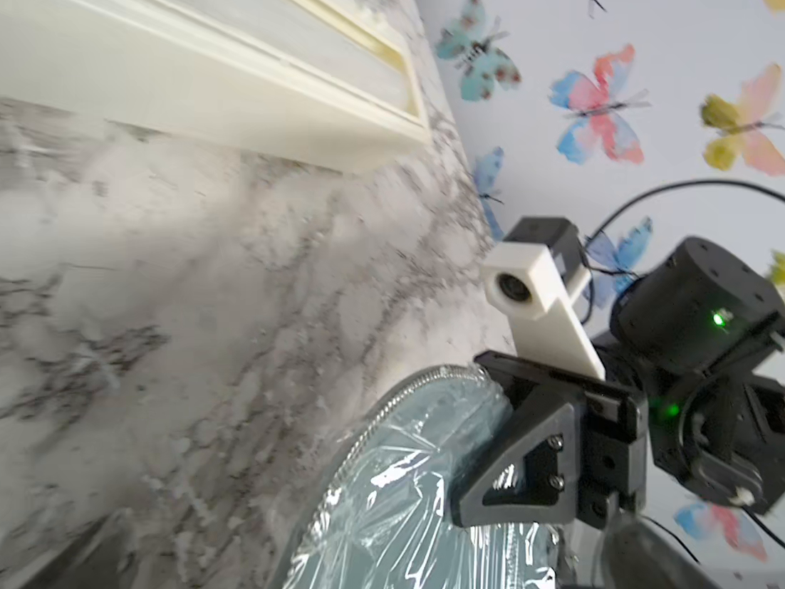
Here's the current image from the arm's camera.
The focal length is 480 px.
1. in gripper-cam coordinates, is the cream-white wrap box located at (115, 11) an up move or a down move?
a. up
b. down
a
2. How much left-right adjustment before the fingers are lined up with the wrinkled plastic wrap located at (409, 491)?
Right: 1.8 cm
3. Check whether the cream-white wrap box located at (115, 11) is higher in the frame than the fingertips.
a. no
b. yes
b
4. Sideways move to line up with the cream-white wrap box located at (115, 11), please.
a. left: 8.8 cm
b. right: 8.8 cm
a
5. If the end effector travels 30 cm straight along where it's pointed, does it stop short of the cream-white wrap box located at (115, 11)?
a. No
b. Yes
a
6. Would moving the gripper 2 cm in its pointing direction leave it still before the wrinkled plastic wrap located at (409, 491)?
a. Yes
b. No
a
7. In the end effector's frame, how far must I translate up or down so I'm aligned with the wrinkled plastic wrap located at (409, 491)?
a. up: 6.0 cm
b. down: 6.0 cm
b
